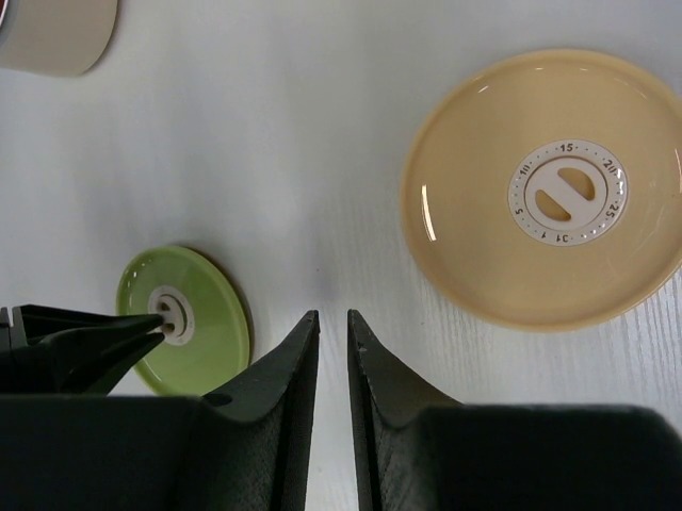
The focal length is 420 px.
**Question:** Pushing it toward the image centre, which direction does the tan lid @ x=540, y=194 go: left or right?
**Answer:** left

**Question:** Flicking between left and right images of a stereo camera here, which would appear to jump more: the tan lid @ x=540, y=194 or the green lid @ x=203, y=353?
**Answer:** the tan lid

**Question:** Suppose you list the objects from nearest to farthest relative to the camera. Is the green lid @ x=203, y=353 listed earlier than the tan lid @ x=540, y=194?
**Answer:** no

**Question:** If this photo were placed immediately to the left of another photo, would the tan lid @ x=540, y=194 be closer to the join than to this photo's outer edge?
**Answer:** yes

